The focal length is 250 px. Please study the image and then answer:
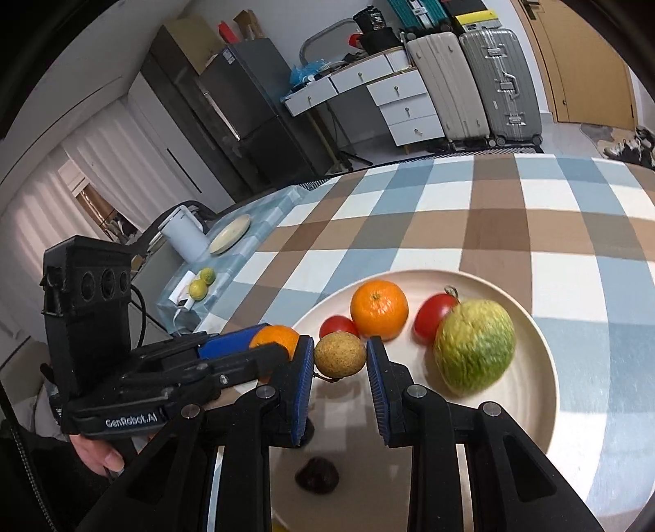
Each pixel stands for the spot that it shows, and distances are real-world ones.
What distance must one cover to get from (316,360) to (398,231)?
196 millimetres

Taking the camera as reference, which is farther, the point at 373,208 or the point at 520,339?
the point at 373,208

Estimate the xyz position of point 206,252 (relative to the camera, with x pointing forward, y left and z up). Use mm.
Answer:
(922, 539, 125)

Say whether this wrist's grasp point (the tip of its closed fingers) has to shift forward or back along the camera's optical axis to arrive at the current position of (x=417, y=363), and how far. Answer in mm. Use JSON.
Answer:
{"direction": "forward", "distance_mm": 29}

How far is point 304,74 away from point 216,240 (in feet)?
5.111

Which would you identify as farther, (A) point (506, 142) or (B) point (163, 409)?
(A) point (506, 142)

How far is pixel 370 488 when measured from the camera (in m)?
0.113

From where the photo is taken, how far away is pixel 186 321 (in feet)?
2.227

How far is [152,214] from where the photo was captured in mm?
2565

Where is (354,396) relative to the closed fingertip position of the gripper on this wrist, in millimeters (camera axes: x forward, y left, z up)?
(35, -10, -43)

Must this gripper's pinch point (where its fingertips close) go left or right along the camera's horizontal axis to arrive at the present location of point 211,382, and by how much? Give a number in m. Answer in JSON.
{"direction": "left", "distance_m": 0.068}

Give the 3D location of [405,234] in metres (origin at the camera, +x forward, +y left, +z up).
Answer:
(0.263, -0.072, 0.053)

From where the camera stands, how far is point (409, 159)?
59.60 inches

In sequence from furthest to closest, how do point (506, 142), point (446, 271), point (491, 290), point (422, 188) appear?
point (506, 142) → point (422, 188) → point (446, 271) → point (491, 290)

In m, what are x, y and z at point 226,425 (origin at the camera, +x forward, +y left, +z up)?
(0.063, 0.034, -0.044)

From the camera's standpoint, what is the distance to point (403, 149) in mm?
1665

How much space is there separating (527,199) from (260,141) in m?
2.215

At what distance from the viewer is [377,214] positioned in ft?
1.039

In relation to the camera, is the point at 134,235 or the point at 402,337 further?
the point at 134,235

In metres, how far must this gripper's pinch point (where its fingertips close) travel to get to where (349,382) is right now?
0.058

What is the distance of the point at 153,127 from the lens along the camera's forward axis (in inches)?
82.66

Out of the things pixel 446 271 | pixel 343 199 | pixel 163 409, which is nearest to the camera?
pixel 163 409

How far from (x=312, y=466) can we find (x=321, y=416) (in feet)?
0.151

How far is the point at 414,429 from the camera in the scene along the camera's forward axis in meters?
0.063

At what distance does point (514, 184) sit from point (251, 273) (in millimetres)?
387

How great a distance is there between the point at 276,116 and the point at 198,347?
6.595ft

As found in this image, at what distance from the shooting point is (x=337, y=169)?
1995 mm
